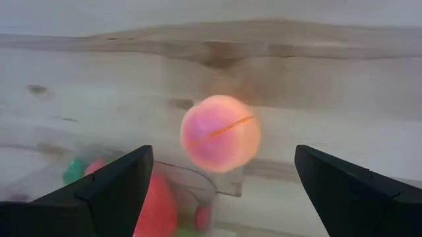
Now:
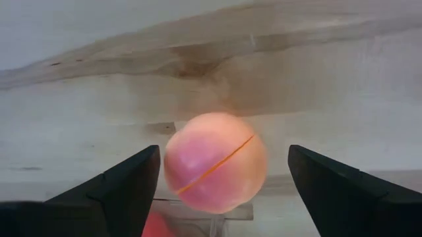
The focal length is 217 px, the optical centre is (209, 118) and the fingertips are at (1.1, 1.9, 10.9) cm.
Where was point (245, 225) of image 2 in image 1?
[233, 200]
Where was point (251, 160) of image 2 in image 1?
[244, 135]
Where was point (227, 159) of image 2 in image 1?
[229, 129]
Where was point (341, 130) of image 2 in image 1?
[326, 130]
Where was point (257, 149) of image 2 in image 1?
[252, 127]
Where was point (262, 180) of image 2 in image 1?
[254, 152]
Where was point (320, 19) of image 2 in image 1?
[320, 39]
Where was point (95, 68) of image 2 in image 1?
[142, 48]
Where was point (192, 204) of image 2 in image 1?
[197, 158]
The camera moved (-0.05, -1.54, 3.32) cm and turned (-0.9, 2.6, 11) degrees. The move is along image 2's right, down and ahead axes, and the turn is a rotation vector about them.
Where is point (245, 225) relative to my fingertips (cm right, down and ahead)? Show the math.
Same point in image 1: (233, 200)
Lens distortion: small
With the camera's turn undone = (233, 200) rotated by (0.9, -2.6, -11) degrees = (238, 191)
Parallax in y = 191 − 225 = -34 px
Pixels from centre = 191 − 118 = 73 px
Depth = (focal length × move down − pixels from centre × move ahead) / parallax = (217 × (-1.54) − 73 × 3.32) / (-34) = (-334.18 − 242.36) / (-34) = -576.54 / (-34) = 17.0 cm
Right of the camera = (x − centre x) × depth / focal length = (245 − 209) × 17.0 / 217 = 2.8 cm
Down from the camera = (y − centre y) × depth / focal length = (225 − 118) × 17.0 / 217 = 8.4 cm
From the fingertips = (right, down, depth) − fingertips = (2.8, 8.4, 17.0) − (1.1, 1.9, 10.9) = (1.7, 6.5, 6.1) cm
Would the fingertips close on that exact spot? no
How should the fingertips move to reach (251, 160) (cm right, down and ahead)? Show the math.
Same point in image 1: (244, 135)
Lens distortion: small
With the camera's turn undone = (244, 135) rotated by (0.9, -2.6, -11) degrees = (236, 125)
Parallax in y = 125 − 160 = -35 px
Pixels from centre = 125 − 118 = 7 px
Depth = (focal length × move down − pixels from centre × move ahead) / parallax = (217 × (-1.54) − 7 × 3.32) / (-35) = (-334.18 − 23.24) / (-35) = -357.42 / (-35) = 10.2 cm
Right of the camera = (x − centre x) × depth / focal length = (251 − 209) × 10.2 / 217 = 2.0 cm
Down from the camera = (y − centre y) × depth / focal length = (160 − 118) × 10.2 / 217 = 2.0 cm
From the fingertips = (right, down, depth) − fingertips = (2.0, 2.0, 10.2) − (1.1, 1.9, 10.9) = (0.9, 0.1, -0.7) cm
Would the fingertips close on that exact spot? yes
